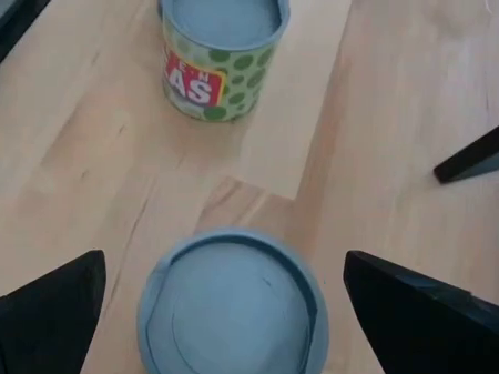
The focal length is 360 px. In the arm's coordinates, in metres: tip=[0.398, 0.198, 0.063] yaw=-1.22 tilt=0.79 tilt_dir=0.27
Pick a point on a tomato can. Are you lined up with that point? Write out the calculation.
Tomato can: pixel (231, 313)
Spot straight below the gripper: (219, 280)
Offset right in the image: about 0.003 m
Offset up in the image: about -0.011 m
Image right, in the arm's axes = (cos(yaw), sin(yaw)) = (cos(-1.22), sin(-1.22)) = (0.344, -0.939)
Image up, in the arm's axes = (-sin(yaw), cos(yaw)) = (0.939, 0.344)
Move = offset right * image right + offset up * image up = 0.003 * (0.344, -0.939) + (-0.011) * (0.939, 0.344) = (-0.009, -0.007) m
Target = tip + move = (0.398, 0.198) + (-0.009, -0.007) = (0.389, 0.191) m
Length of the move = sqrt((-0.009)^2 + (-0.007)^2) = 0.011 m
Lined up (within 0.02 m)? 0.011 < 0.02, so yes
